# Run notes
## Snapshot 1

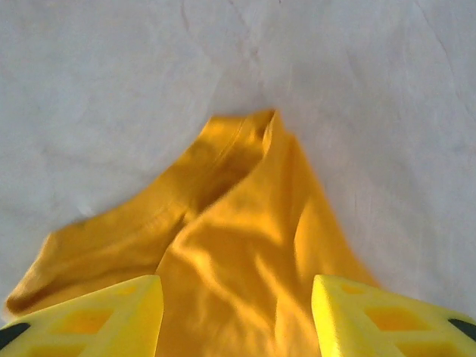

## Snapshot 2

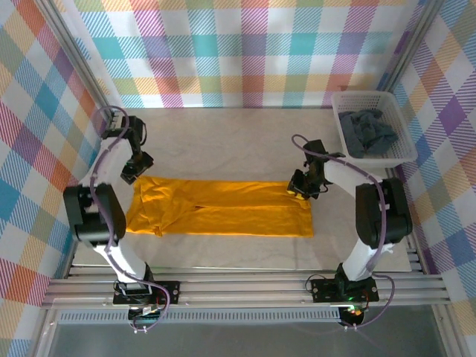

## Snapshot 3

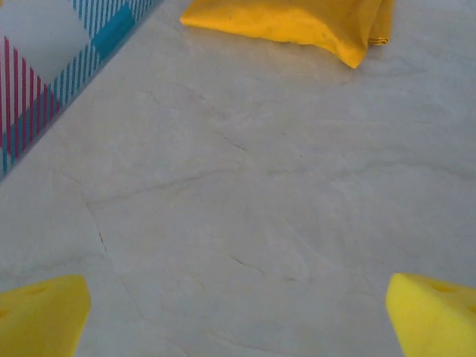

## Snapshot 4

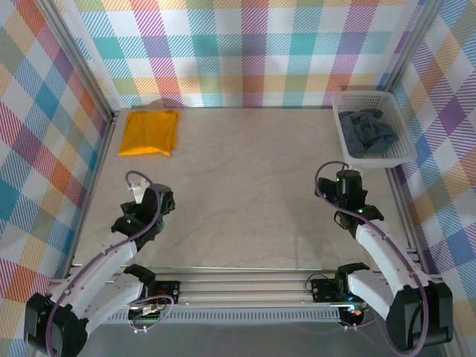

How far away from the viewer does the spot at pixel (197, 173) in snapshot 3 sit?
26.4 cm

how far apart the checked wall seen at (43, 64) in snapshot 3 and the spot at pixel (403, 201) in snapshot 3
39.3 cm

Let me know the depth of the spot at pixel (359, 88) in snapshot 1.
18.4 cm

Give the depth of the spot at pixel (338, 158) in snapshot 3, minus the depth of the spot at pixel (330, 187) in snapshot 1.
6.6 cm

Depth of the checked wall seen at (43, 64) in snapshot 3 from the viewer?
32.9 cm

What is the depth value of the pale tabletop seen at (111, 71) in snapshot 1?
18.4 cm

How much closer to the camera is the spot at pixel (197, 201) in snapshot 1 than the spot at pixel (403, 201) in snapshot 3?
4.9 cm

